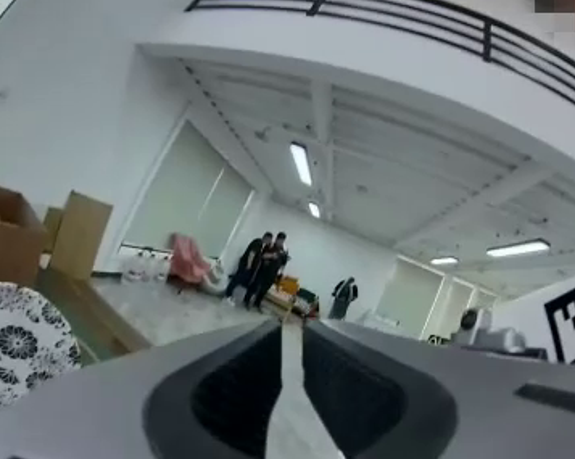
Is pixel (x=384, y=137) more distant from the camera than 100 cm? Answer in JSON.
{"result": true}
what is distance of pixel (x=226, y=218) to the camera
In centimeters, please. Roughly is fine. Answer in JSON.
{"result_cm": 544}
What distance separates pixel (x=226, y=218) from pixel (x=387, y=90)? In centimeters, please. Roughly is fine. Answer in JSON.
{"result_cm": 461}
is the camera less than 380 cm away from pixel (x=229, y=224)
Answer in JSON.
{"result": false}
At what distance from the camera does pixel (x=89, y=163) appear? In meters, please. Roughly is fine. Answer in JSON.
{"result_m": 2.04}
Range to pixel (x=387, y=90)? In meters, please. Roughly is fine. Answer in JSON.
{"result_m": 1.36}
